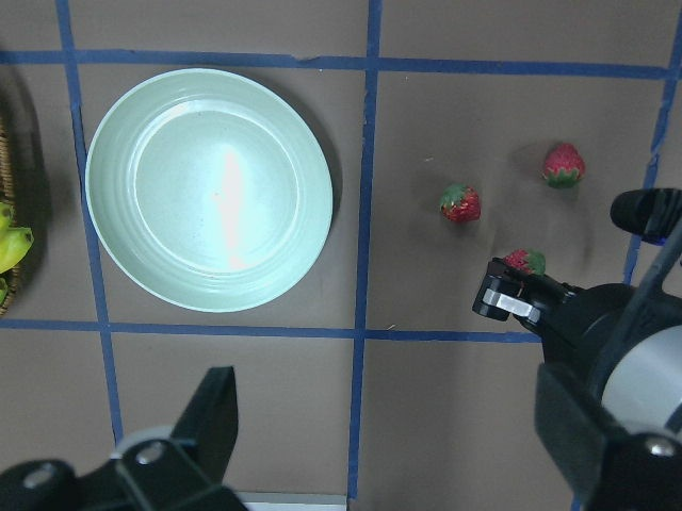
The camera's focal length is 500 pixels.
> Would a rightward sideways sweep of the gripper, in the camera's view, be the direction that could clip the strawberry at (565, 165)? Return JSON.
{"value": "yes"}
> Should a hand pushing the strawberry at (565, 165) toward the gripper rest on its left side, camera's view? Return JSON.
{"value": "no"}
